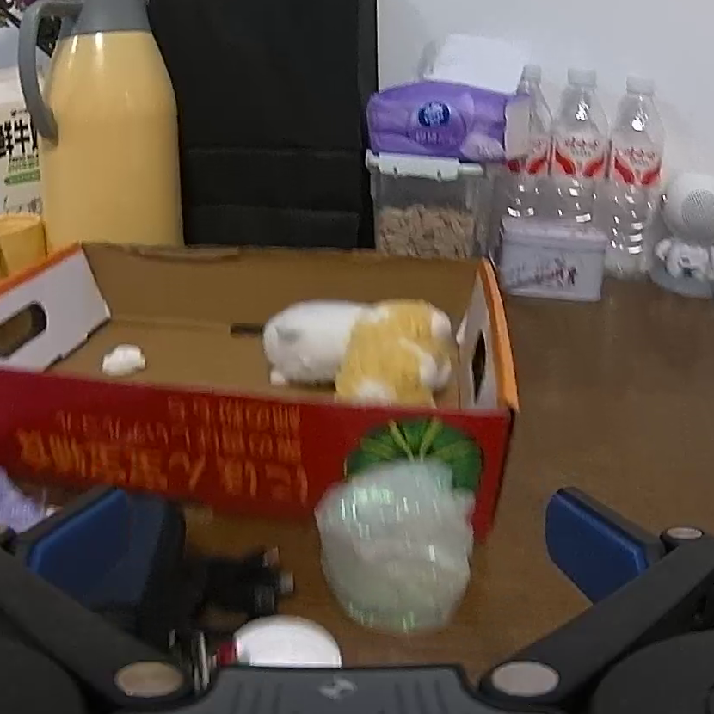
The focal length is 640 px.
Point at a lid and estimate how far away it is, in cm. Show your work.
Location: (388, 163)
Edges: (366, 162), (483, 173)
Apparent size = sqrt((483 - 366)^2 + (173 - 162)^2) = 118 px
Physical size: about 11.1 cm
Distance from the camera = focal length * physical size / apparent size = 640 * 11.1 / 118 = 60.2 cm
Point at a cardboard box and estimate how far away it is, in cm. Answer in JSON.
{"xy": [1, 378], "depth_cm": 28.0}
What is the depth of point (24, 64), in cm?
45.7
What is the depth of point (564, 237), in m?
0.576
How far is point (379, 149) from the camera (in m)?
0.589
